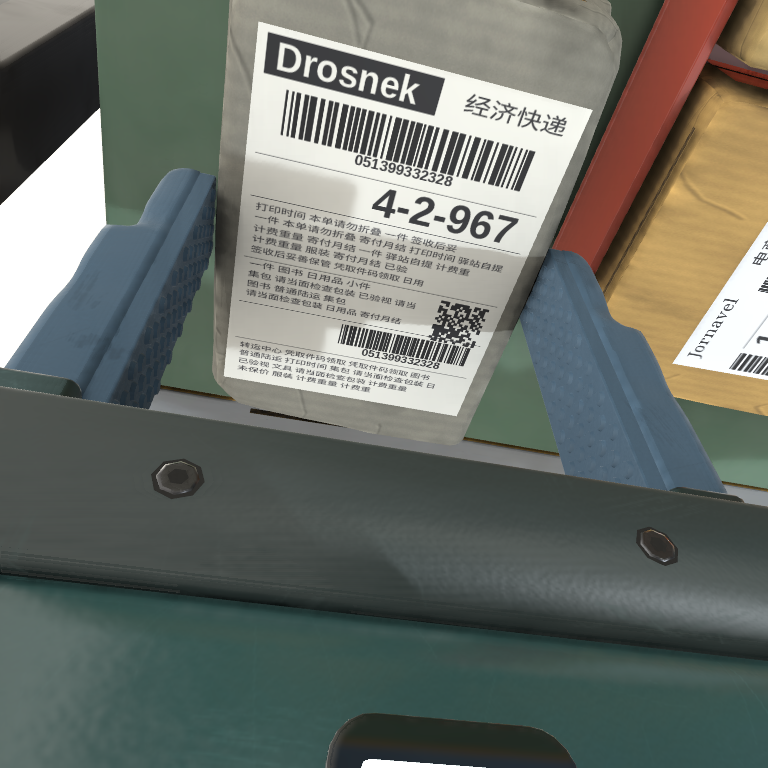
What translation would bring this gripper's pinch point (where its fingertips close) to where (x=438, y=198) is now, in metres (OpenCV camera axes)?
(0.013, -0.008, -0.016)

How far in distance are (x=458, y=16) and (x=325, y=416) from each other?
104 mm

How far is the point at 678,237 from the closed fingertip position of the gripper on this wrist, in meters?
0.123

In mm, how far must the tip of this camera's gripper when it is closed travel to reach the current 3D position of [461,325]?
28

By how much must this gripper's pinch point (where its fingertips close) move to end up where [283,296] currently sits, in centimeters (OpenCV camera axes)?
(-2.3, 1.1, 0.0)

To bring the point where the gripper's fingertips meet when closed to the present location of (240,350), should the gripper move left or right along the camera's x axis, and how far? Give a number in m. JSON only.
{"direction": "left", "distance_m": 0.036}

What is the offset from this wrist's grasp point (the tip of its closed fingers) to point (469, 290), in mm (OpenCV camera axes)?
(21, 10, 0)

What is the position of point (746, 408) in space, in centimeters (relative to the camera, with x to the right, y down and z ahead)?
(15.6, 1.1, 26.9)

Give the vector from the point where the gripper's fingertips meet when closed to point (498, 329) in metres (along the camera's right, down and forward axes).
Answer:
(0.030, 0.018, 0.008)

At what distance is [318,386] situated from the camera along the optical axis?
0.169 m

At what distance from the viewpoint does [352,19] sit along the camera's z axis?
11.2 centimetres

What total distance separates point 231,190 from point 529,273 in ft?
0.229

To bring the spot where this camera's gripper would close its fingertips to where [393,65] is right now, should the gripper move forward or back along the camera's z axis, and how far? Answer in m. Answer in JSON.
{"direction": "back", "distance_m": 0.033}

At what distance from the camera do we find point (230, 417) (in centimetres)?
35.2

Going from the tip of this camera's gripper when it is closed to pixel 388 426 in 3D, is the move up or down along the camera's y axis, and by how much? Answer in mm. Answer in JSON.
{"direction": "down", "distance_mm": 44}

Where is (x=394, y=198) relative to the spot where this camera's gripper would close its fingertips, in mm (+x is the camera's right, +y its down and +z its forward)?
(3, -8, -16)

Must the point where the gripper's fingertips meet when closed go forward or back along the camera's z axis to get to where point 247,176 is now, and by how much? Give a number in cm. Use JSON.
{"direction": "back", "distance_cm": 1.9}

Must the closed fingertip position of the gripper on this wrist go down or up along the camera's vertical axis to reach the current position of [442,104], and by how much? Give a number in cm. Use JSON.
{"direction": "up", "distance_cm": 2.2}

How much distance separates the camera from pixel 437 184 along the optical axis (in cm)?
13.2

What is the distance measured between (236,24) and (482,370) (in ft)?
0.318
